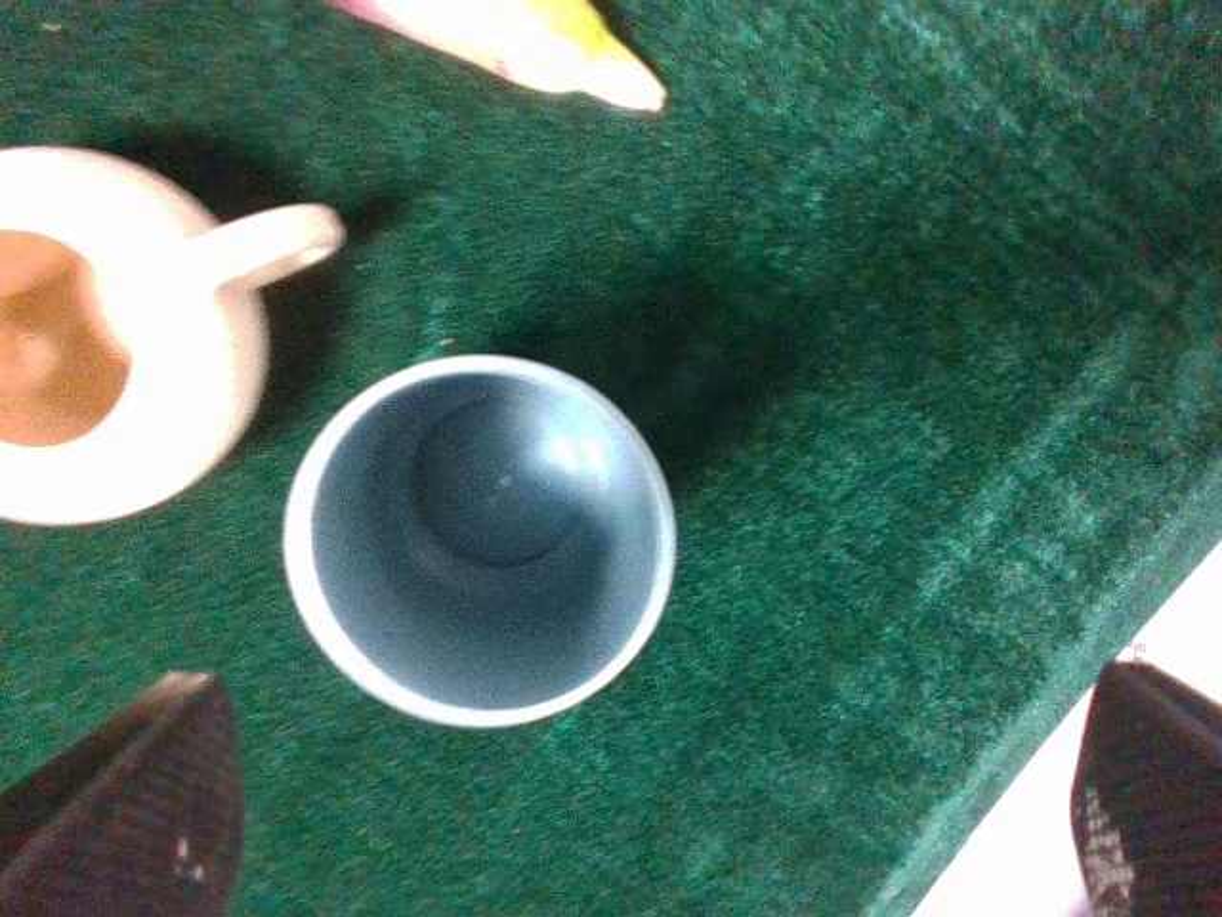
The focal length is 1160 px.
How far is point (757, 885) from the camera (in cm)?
34.0
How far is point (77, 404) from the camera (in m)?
0.299
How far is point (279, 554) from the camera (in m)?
0.322
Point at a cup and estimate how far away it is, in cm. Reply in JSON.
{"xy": [482, 514], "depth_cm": 32.0}
